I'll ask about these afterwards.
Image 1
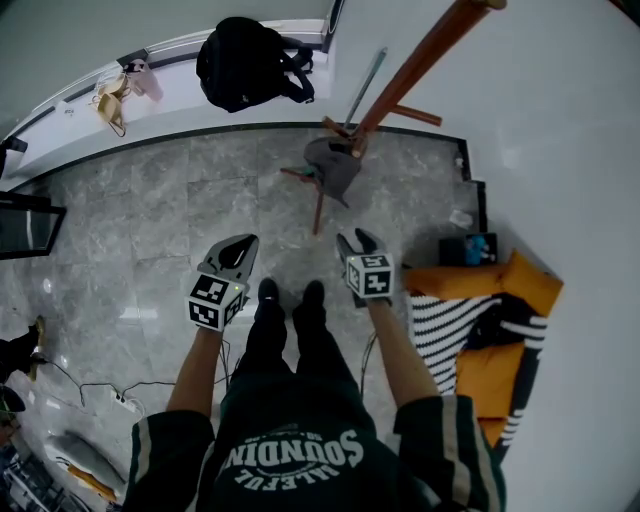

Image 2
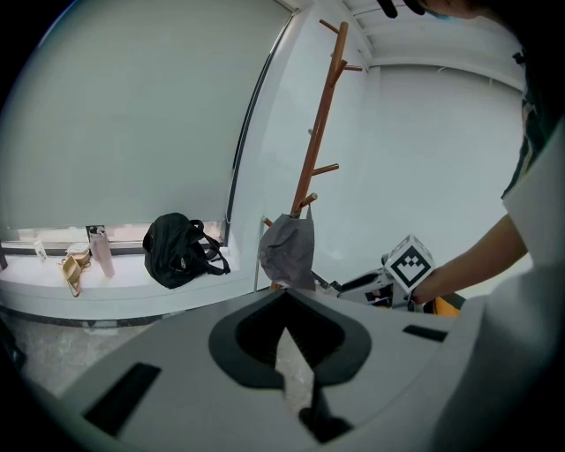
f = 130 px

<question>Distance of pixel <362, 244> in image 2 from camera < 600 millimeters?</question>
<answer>nope</answer>
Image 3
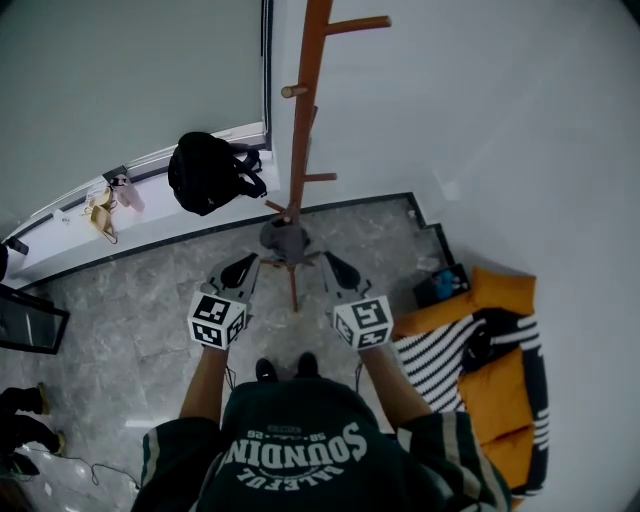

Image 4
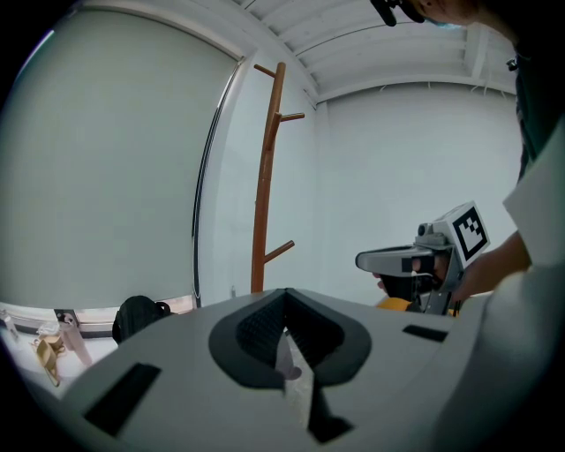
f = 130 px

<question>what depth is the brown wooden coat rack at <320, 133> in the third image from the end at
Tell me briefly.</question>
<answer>Depth: 317 millimeters.</answer>
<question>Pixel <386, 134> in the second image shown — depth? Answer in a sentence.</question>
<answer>I'd say 863 millimeters.</answer>
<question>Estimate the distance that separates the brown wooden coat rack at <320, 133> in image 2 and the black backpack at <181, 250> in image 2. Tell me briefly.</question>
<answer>650 millimeters or so.</answer>
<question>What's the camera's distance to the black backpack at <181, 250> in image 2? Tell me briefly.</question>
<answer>Around 469 millimeters.</answer>
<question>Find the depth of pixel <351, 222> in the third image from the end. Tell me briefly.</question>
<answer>1196 millimeters from the camera.</answer>
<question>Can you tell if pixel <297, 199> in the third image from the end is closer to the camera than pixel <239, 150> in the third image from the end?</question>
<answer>yep</answer>
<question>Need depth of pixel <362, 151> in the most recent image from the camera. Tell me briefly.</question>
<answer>Somewhere near 1020 millimeters.</answer>
